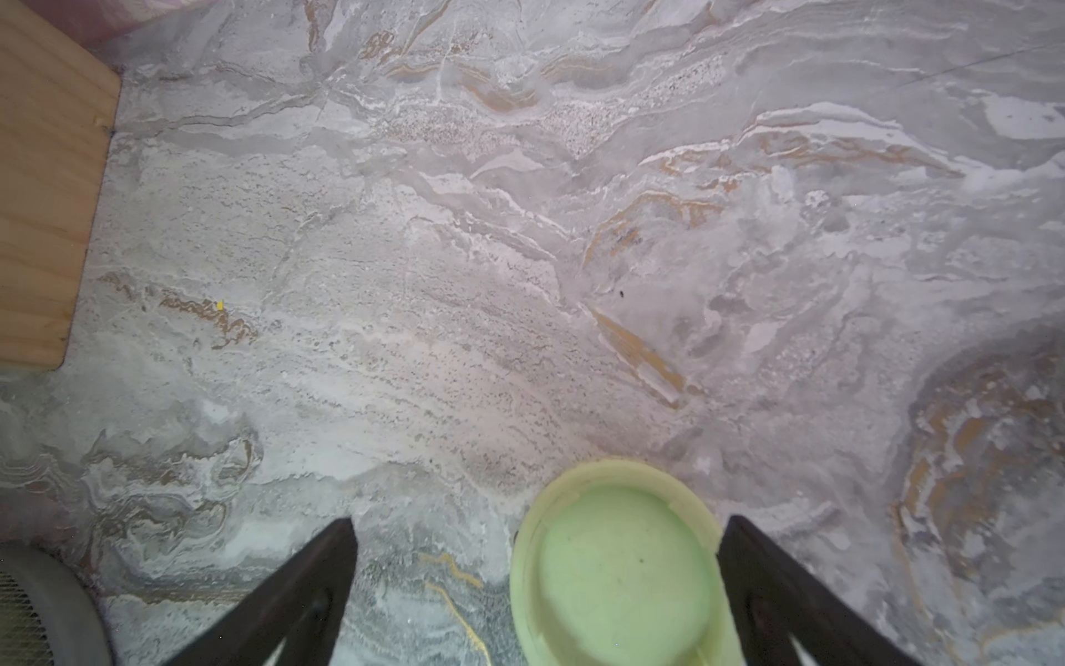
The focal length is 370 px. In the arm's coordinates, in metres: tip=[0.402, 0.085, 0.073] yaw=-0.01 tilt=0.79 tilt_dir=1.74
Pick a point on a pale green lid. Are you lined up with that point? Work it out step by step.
Pale green lid: pixel (615, 579)
Going straight down, the gripper lands at: (556, 513)
Gap right in the image ≈ 0.021 m
Gap up in the image ≈ -0.021 m
Image right, in the arm's axes = (cos(yaw), sin(yaw)) = (cos(-0.01), sin(-0.01)) = (1.000, -0.010)
Image up, in the arm's axes = (-sin(yaw), cos(yaw)) = (0.010, 1.000)
Move = gap right × image right + gap up × image up = 0.021 × (1.000, -0.010) + (-0.021) × (0.010, 1.000) = (0.021, -0.021) m
Target = tip + move = (0.402, 0.085) + (0.021, -0.021) = (0.423, 0.064) m
Distance to move = √(0.021² + (-0.021)²) = 0.030 m
Lined up (within 0.02 m)? 0.030 ≥ 0.02, so no
